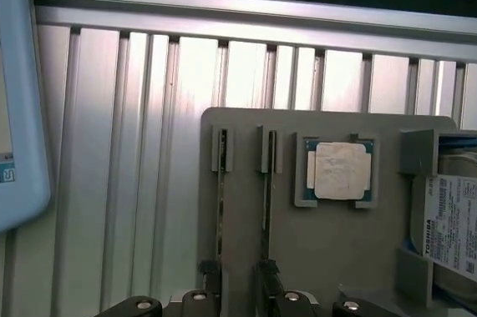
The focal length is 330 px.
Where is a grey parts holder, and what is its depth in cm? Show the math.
Location: (331, 244)
Opposite edges: (199, 214), (406, 222)
Span in the image = √((406 − 199)² + (222 − 214)²) = 207 px
True span ≈ 16.6 cm
Distance from the camera = focal length × true span / span in the image = 330 × 16.6 / 207 = 26.5 cm
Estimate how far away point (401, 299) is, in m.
0.263
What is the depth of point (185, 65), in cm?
26.6
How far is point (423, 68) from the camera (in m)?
0.271
